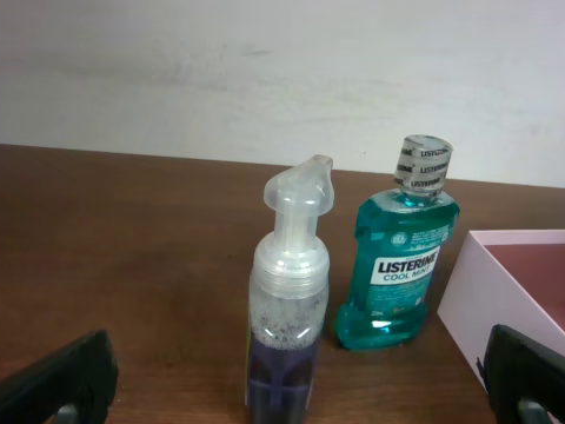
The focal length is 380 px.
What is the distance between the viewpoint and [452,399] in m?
0.274

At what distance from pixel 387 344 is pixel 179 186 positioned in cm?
35.8

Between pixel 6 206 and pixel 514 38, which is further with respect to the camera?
pixel 514 38

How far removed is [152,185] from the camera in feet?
1.765

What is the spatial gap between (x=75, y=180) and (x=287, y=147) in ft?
1.002

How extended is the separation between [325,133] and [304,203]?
0.439 meters

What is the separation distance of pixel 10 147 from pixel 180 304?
1.520ft

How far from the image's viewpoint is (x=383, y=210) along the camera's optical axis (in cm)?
24.4

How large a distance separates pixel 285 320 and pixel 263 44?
447 mm

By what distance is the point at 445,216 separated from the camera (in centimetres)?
24.9

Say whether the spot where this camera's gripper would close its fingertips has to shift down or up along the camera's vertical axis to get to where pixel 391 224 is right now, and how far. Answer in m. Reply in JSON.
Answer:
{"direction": "up", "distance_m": 0.026}

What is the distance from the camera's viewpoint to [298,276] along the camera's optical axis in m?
0.193

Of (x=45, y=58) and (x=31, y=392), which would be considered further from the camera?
(x=45, y=58)

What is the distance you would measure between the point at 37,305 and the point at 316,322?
0.850 ft

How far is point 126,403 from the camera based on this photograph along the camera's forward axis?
10.29 inches

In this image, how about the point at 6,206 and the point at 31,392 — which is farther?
the point at 6,206

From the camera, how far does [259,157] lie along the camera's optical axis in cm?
62.2

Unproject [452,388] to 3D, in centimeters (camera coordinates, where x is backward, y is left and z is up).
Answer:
(-28.3, -13.0, -13.5)

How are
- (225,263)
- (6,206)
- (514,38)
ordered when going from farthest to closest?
(514,38)
(6,206)
(225,263)

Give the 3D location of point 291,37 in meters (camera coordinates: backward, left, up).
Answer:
(-0.532, -0.013, 0.244)

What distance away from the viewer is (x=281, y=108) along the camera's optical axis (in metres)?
0.581

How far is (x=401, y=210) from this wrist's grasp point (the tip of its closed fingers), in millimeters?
168

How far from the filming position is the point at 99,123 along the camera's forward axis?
1.962ft

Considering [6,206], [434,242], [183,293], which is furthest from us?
[6,206]

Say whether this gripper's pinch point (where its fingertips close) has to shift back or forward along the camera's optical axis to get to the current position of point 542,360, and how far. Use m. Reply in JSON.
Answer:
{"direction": "back", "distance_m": 0.024}

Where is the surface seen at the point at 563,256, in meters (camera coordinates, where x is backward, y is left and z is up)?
(-0.316, -0.244, -0.038)

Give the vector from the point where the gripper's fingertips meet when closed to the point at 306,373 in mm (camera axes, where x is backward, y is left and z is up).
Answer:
(-126, -10, -60)
